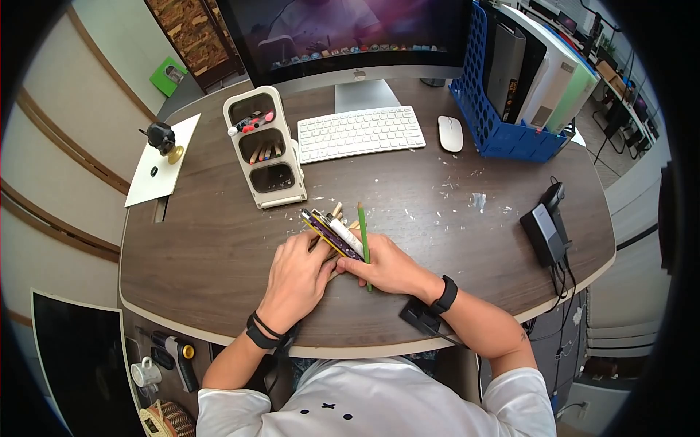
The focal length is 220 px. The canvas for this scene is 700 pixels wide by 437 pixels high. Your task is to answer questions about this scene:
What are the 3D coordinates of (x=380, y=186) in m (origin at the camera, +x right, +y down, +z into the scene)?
(0.090, -0.065, 0.442)

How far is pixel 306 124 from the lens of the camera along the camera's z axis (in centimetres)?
49.9

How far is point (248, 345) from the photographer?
0.939 feet

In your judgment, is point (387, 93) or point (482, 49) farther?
point (387, 93)

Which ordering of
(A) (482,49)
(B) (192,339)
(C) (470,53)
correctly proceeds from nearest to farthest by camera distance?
(A) (482,49) < (C) (470,53) < (B) (192,339)

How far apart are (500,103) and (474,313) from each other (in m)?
0.391

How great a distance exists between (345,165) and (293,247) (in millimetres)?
221

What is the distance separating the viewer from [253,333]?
287 millimetres

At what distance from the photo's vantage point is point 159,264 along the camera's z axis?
0.455 meters

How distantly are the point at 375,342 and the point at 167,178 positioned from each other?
726 millimetres

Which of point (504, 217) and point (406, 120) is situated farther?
point (406, 120)

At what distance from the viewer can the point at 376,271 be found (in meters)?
0.311

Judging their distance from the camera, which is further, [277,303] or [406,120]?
[406,120]

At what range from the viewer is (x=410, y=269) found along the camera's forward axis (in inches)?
11.78

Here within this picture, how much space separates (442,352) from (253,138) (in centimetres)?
72.7

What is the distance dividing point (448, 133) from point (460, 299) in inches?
14.38

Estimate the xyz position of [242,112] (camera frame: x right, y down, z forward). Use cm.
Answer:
(-19.1, -21.8, 39.4)

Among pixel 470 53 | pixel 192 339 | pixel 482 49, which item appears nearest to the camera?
pixel 482 49

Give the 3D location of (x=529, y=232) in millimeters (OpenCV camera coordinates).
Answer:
(430, 30, 359)

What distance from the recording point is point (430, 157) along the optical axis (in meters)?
0.452

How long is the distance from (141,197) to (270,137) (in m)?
0.542

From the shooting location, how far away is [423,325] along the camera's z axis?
313 millimetres

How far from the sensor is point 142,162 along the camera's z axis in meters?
0.629
